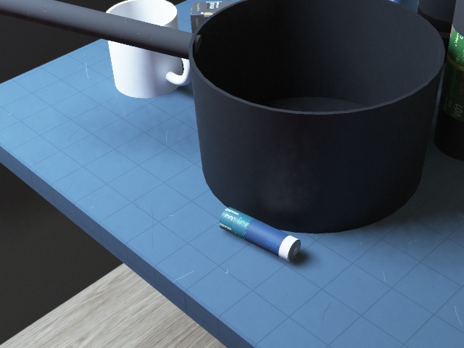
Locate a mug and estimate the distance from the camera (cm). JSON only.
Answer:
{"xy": [145, 64], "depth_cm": 70.5}

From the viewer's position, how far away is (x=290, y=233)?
567 mm

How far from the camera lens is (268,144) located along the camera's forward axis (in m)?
0.519

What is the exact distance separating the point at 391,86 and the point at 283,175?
184mm

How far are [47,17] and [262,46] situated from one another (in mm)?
195

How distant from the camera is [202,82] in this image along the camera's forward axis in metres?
0.535

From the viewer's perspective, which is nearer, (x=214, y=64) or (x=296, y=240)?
(x=296, y=240)

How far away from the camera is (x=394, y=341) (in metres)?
0.482

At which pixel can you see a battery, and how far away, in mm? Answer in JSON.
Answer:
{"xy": [259, 234], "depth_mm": 544}

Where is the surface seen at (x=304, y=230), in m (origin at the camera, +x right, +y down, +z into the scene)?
(0.057, 0.044, 0.564)

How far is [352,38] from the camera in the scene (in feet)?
2.166

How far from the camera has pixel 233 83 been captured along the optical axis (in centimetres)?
66.9

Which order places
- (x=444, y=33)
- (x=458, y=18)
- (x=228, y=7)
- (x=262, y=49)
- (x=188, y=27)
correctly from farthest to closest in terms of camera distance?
1. (x=188, y=27)
2. (x=444, y=33)
3. (x=262, y=49)
4. (x=228, y=7)
5. (x=458, y=18)

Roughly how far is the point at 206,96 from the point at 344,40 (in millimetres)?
188

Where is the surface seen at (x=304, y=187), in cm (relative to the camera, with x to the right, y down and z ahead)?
(5.4, 1.0, 53.5)

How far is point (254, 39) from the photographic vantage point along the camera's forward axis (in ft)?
2.166

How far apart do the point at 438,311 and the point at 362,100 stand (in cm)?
25.5

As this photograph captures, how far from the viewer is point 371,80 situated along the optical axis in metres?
0.673

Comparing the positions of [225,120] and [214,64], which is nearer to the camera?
[225,120]
